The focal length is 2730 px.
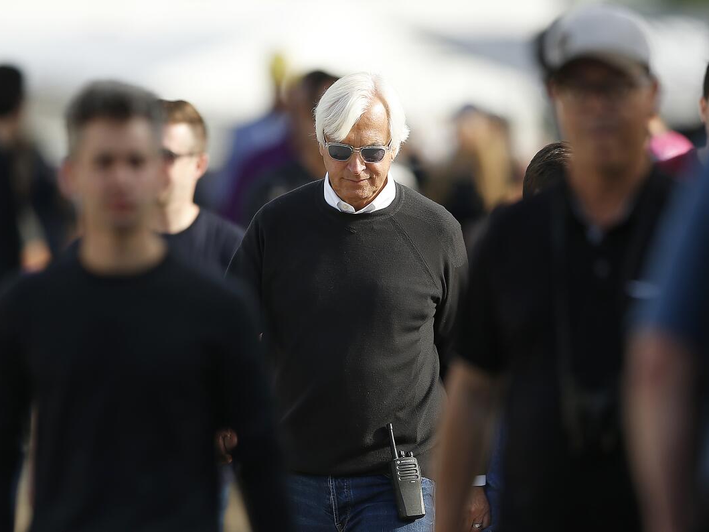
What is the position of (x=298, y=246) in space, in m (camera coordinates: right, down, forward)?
(-0.20, -0.07, 9.96)

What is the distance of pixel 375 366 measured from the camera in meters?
9.66

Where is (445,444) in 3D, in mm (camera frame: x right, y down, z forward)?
(246, 482, 7370)

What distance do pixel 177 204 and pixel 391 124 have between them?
1416mm

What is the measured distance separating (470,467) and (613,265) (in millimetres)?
1175

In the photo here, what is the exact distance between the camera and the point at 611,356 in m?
6.28

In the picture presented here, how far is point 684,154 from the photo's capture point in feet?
36.8

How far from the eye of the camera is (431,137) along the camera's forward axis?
35434 mm

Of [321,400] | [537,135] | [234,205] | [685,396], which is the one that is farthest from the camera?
[537,135]

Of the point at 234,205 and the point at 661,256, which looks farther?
the point at 234,205

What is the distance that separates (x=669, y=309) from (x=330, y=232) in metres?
5.33

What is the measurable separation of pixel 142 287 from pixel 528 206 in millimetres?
981

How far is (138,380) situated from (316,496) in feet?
10.4

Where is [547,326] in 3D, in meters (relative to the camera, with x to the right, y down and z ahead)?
(0.46, 0.14, 6.47)

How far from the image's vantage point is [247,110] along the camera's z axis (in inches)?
1304

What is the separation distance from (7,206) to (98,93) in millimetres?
8833

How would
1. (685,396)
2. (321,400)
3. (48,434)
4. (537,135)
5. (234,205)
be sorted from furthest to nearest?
1. (537,135)
2. (234,205)
3. (321,400)
4. (48,434)
5. (685,396)

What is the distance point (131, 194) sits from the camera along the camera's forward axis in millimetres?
6846

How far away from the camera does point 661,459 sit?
477 centimetres

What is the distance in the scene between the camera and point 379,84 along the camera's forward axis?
34.3 ft

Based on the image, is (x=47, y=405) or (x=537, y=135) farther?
(x=537, y=135)

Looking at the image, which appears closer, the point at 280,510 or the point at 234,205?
the point at 280,510

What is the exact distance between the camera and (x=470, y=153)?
23.2 m
